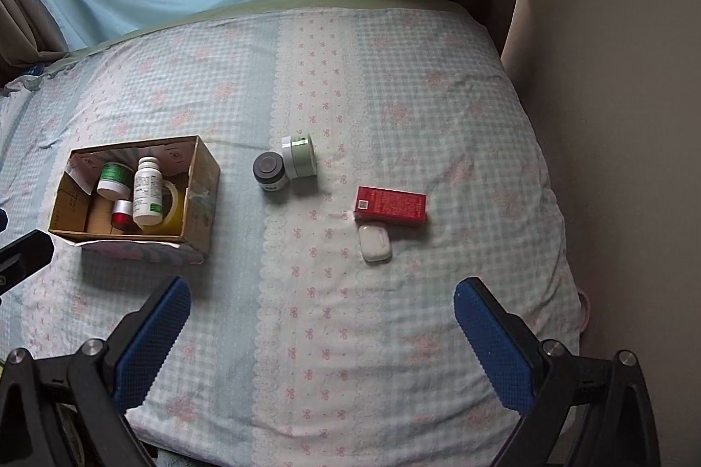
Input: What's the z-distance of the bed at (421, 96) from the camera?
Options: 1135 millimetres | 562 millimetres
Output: 562 millimetres
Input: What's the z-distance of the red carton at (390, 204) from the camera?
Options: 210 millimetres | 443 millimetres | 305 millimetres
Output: 443 millimetres
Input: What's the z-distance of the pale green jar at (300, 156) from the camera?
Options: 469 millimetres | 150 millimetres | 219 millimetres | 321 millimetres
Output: 469 millimetres
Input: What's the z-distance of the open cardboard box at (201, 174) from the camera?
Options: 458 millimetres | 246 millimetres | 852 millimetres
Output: 458 millimetres
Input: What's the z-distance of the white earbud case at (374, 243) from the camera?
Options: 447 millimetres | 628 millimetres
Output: 447 millimetres
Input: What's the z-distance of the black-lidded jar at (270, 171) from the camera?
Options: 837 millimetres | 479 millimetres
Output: 479 millimetres
